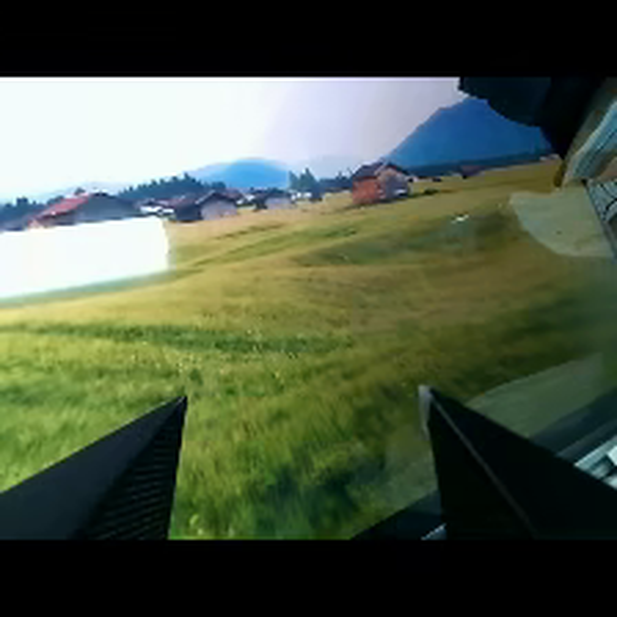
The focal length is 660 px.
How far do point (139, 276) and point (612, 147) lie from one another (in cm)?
89.6

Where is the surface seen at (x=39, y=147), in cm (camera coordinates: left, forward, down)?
(21.7, 57.9, -15.1)

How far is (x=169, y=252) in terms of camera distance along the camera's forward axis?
62.2 cm

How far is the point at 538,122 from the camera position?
1088 millimetres

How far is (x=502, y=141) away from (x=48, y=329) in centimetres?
75.4

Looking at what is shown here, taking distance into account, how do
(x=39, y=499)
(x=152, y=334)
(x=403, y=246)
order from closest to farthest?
(x=39, y=499) < (x=152, y=334) < (x=403, y=246)

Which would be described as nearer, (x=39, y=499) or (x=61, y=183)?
(x=39, y=499)

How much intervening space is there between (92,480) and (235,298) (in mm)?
523

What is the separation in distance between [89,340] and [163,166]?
0.656 ft

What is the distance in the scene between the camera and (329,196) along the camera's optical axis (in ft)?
2.495

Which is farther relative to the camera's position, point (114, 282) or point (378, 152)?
point (378, 152)

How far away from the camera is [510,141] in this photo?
1.018 meters

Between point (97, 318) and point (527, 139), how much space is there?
0.784m

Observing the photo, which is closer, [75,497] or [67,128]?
[75,497]

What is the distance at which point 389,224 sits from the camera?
31.31 inches

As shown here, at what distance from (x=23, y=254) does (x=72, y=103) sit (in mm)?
157

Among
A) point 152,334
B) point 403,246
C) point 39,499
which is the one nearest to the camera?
point 39,499

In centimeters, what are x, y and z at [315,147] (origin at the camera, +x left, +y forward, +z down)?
(-3.2, 77.2, -20.1)

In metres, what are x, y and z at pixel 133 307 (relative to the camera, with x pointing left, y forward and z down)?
(0.135, 0.579, -0.011)

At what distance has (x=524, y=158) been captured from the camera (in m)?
1.025

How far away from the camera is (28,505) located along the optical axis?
10.1cm

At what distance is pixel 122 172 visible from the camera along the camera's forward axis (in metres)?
0.621

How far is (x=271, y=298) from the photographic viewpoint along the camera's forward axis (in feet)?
2.137
